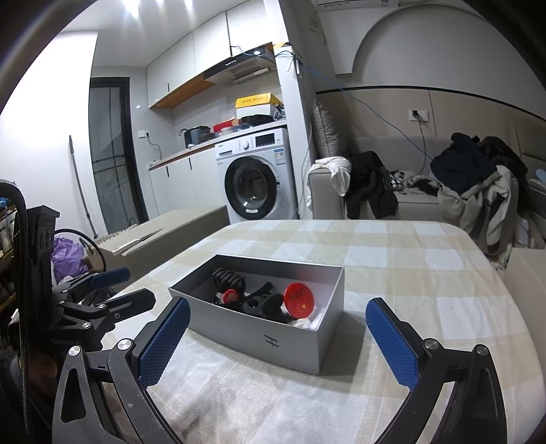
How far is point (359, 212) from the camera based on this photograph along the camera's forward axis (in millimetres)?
1020

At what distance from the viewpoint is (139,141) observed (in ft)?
6.02

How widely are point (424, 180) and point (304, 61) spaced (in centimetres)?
121.3

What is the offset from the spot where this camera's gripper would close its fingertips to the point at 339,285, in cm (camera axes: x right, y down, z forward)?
(5.6, 0.9, 6.5)

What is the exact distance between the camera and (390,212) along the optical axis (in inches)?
38.23

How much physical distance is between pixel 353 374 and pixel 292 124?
1388mm

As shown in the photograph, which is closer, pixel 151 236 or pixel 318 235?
pixel 318 235

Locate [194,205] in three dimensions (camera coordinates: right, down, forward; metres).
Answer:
(-0.833, -0.309, 1.931)

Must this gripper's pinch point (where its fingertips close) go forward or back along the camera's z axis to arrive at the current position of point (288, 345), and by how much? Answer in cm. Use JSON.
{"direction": "forward", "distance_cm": 2.8}

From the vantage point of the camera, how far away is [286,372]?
0.554 feet

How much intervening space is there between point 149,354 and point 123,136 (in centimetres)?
259.6

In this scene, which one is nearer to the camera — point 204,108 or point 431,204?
point 431,204

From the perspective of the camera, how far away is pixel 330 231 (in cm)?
48.4

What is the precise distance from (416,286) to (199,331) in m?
0.29

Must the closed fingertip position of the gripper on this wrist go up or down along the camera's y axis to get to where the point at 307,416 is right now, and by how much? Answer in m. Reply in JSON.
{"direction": "down", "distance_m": 0.107}

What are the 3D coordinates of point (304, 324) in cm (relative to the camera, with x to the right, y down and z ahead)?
(2.6, 9.0, 20.1)

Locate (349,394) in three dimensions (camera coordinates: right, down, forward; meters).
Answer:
(0.059, 0.133, 0.134)

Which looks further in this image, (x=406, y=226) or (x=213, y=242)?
(x=213, y=242)

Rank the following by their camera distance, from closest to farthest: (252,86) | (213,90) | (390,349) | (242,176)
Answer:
1. (390,349)
2. (242,176)
3. (252,86)
4. (213,90)

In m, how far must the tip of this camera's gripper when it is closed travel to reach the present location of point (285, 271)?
0.12

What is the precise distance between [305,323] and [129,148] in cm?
252.1

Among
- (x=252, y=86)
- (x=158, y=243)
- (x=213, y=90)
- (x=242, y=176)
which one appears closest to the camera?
(x=158, y=243)

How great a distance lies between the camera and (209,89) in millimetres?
1891

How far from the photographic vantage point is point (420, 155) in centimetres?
117.2

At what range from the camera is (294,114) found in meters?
1.20

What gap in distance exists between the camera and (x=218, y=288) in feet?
0.89

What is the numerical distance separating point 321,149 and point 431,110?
3.534 ft
